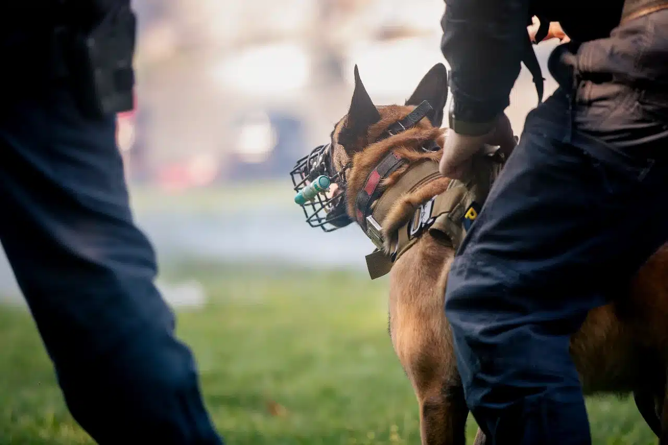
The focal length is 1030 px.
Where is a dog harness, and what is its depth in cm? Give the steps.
Position in the image: (424, 214)
Edges: (367, 235), (496, 147)
Apparent size = sqrt((496 - 367)^2 + (235 - 147)^2) = 156 px
Actual size: about 27.0 cm
Depth = focal length * actual size / apparent size = 1030 * 27.0 / 156 = 178.3 cm
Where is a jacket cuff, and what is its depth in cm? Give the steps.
Position in the image: (472, 116)
Edges: (448, 115), (498, 117)
Apparent size = sqrt((498 - 448)^2 + (117 - 115)^2) = 50 px
Actual size: about 6.9 cm
Depth = focal length * actual size / apparent size = 1030 * 6.9 / 50 = 142.1 cm
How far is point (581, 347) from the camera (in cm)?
155.4
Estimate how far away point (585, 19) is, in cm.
139.1
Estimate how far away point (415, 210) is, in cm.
175.5
